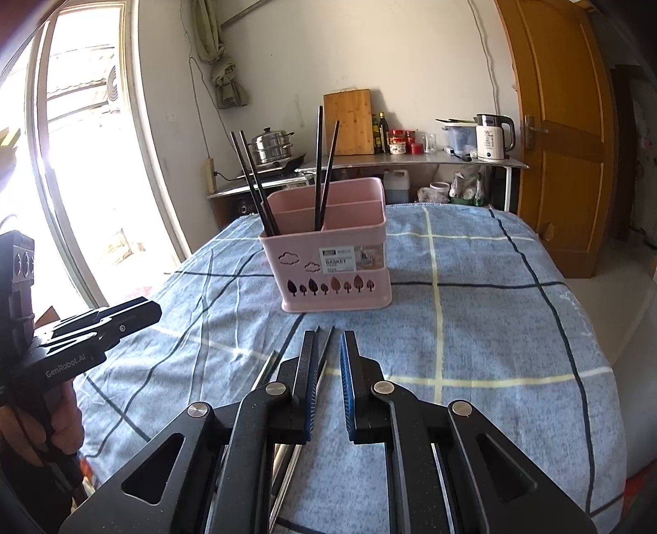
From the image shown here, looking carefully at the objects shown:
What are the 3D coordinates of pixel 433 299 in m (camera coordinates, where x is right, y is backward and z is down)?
(0.133, -0.296, 0.029)

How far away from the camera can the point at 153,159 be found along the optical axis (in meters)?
1.05

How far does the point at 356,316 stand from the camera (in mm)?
297

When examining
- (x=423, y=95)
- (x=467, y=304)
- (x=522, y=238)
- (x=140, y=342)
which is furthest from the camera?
(x=423, y=95)

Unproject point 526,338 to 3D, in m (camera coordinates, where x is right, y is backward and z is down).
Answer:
(0.215, -0.204, 0.068)

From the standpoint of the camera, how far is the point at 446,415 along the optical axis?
6.5 centimetres

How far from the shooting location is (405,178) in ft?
4.51

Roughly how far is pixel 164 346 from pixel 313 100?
165.1 cm

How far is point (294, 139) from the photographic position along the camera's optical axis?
1.56m

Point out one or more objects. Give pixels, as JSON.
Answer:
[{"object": "window", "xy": [82, 143]}, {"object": "black chopsticks", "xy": [318, 164]}]

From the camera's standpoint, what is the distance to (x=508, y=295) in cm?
26.6

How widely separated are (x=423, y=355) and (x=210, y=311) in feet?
0.98

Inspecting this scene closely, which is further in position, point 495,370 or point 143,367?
point 143,367

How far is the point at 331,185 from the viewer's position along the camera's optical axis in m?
0.32

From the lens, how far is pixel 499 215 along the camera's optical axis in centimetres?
44.7

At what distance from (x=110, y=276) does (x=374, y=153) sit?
3648 mm

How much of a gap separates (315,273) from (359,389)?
0.22 meters

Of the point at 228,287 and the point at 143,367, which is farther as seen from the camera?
the point at 228,287
